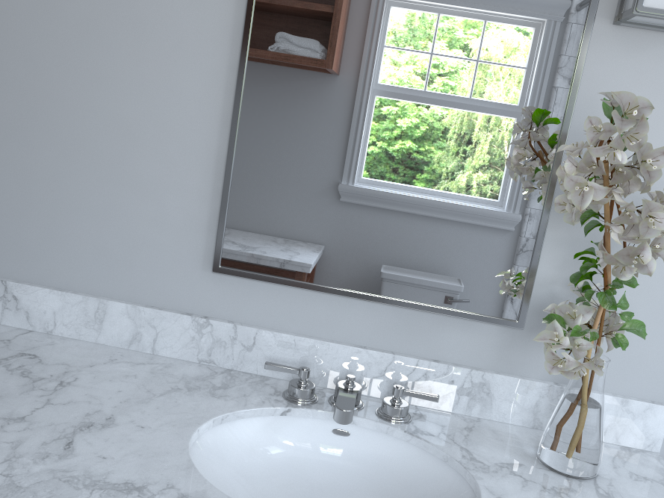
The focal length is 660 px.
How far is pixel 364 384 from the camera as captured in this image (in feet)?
4.91

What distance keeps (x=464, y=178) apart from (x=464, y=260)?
0.18 m

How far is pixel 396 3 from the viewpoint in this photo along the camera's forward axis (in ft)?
4.39

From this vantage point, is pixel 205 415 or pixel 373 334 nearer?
pixel 205 415

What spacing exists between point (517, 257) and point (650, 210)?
0.38 metres

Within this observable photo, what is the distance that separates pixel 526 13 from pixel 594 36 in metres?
0.15

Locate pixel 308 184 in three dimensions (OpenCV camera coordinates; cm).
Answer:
(-5, -14, 142)

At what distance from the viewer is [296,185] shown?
143 cm

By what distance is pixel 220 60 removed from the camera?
4.66 feet

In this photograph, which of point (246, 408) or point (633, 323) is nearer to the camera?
point (633, 323)

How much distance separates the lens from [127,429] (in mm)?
1181

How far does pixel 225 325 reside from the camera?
1.50m

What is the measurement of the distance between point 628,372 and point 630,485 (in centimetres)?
26

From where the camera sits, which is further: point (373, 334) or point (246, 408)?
point (373, 334)

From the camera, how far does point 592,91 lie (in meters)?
1.36

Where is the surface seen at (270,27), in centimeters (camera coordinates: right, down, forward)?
(-13, -46, 137)

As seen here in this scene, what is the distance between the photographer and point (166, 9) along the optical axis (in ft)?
4.64

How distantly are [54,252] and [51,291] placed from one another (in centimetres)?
9

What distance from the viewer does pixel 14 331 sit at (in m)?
1.53

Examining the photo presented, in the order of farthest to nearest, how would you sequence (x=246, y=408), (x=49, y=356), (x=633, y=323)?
(x=49, y=356) > (x=246, y=408) > (x=633, y=323)

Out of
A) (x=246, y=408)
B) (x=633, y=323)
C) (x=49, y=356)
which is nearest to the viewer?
(x=633, y=323)

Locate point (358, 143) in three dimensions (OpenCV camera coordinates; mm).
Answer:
(55, -222, 1396)

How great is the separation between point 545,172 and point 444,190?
0.68 ft
